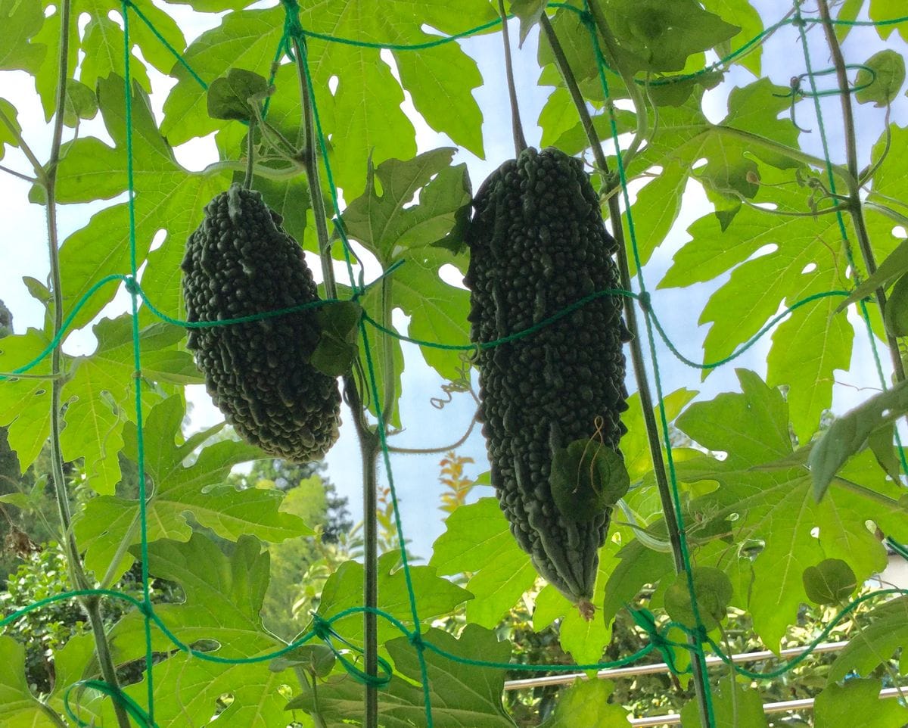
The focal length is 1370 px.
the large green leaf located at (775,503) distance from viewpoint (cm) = 70.7
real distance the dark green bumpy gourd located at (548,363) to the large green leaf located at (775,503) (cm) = 18.6
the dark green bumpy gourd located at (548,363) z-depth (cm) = 59.1
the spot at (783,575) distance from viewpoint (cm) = 72.1
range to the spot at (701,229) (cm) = 84.9
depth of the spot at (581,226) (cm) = 61.0
